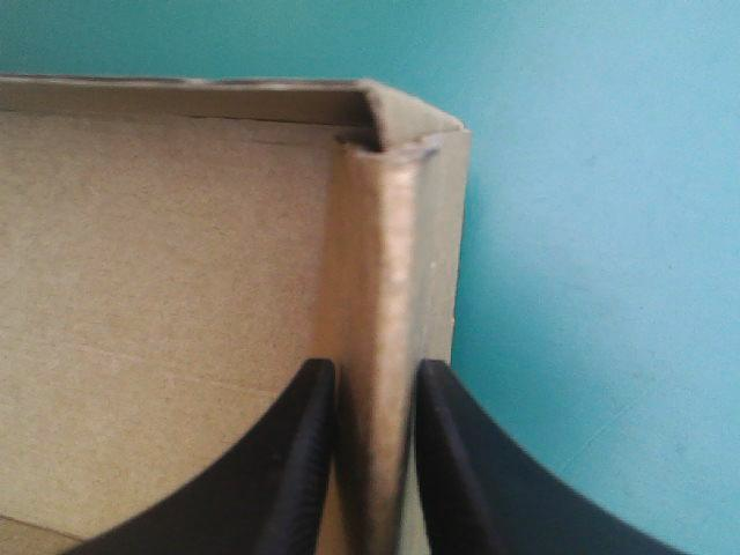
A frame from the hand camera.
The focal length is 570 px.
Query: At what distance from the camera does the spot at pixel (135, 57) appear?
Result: Around 25.4 centimetres.
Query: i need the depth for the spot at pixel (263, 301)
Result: Around 20.4 centimetres.
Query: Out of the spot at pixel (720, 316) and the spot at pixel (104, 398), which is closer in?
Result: The spot at pixel (720, 316).
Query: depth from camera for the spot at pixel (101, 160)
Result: Around 21.4 centimetres.
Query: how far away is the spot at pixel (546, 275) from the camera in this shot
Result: Around 20.9 centimetres.
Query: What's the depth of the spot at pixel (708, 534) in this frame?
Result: Around 19.2 centimetres.
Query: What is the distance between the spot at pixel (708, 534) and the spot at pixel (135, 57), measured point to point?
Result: Around 28.8 centimetres.
